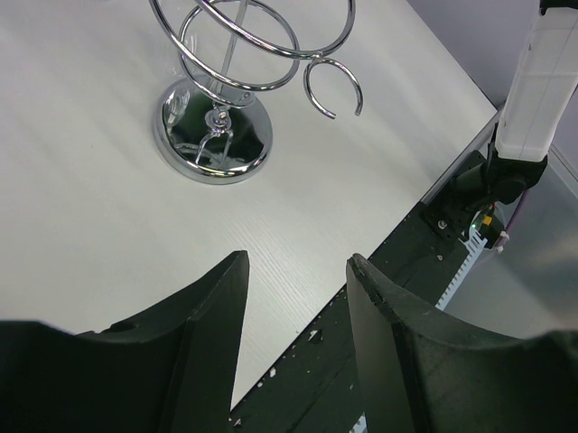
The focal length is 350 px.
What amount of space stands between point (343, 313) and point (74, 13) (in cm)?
49.2

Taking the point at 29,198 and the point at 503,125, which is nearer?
the point at 29,198

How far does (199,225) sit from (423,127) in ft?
1.36

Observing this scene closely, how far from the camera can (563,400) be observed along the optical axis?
0.108 feet

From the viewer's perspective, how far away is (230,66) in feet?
1.59

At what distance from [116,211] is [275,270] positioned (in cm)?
18.7

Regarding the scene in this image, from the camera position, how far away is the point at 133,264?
366 millimetres

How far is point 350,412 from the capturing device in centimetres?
40.2

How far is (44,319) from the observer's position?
0.32 meters

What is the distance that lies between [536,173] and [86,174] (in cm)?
53.5

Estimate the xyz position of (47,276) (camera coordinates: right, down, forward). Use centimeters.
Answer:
(-23.6, 5.7, 33.5)

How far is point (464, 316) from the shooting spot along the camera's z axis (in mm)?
509

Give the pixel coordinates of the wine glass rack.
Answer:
[215,134]

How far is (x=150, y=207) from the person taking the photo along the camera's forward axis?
39.0 centimetres

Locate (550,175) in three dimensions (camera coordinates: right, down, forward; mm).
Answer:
(513, -83, 697)

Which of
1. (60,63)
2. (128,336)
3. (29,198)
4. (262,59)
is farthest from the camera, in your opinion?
(262,59)

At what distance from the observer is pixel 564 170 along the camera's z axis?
71.2 centimetres

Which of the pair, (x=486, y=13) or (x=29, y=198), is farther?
(x=486, y=13)
